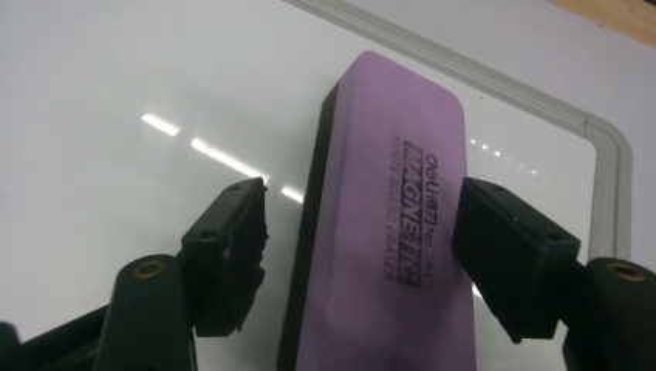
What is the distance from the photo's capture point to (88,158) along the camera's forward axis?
130 mm

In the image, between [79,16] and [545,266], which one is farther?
[79,16]

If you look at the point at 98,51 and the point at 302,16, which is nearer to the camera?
the point at 98,51

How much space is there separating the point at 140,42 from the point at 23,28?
4.8 cm

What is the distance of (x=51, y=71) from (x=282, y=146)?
0.338 ft

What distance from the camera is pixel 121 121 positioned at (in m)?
0.138

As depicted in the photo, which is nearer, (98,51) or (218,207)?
(218,207)

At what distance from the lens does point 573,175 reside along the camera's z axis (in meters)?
0.164

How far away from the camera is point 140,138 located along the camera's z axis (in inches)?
5.37

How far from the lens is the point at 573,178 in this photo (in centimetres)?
16.3

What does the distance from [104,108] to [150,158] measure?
0.103 feet

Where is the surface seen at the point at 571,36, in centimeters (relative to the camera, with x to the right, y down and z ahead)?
(16.3, -10.0, 22.2)

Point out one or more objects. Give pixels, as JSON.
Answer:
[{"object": "purple eraser", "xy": [387, 232]}]

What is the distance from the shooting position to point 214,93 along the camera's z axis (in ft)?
0.492

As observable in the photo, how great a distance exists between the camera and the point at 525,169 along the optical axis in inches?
6.32

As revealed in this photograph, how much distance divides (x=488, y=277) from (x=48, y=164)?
155 millimetres

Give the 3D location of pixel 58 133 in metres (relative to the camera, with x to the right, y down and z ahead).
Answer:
(-0.106, -0.021, 0.132)

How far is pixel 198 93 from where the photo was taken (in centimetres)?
14.9
